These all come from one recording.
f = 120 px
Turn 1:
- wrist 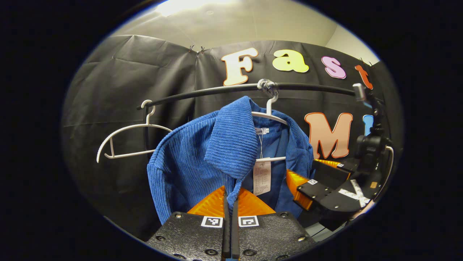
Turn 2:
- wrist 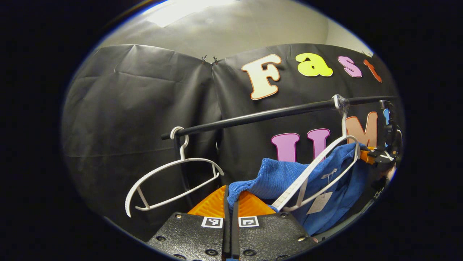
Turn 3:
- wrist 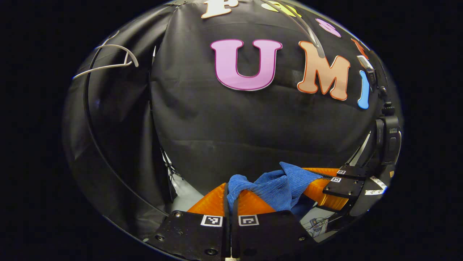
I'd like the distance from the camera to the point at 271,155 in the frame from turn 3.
50.9 centimeters.
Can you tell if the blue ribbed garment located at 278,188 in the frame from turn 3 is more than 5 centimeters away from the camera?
Yep.
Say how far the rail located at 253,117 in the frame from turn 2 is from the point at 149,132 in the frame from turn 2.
34.8 centimeters.
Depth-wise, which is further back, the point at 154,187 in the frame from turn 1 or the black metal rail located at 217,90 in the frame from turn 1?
The black metal rail located at 217,90 in the frame from turn 1.
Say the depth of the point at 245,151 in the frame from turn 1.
12.0 centimeters.
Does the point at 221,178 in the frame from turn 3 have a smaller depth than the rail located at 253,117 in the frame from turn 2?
Nope.
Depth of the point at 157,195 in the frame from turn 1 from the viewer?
10.8 centimeters.
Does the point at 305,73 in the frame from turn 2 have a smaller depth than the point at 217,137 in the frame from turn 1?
Nope.
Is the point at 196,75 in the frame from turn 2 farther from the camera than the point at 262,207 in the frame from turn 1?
Yep.
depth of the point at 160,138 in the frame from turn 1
49.6 centimeters.
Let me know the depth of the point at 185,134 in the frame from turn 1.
14.8 centimeters.
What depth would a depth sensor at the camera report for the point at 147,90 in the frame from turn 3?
41.9 centimeters.
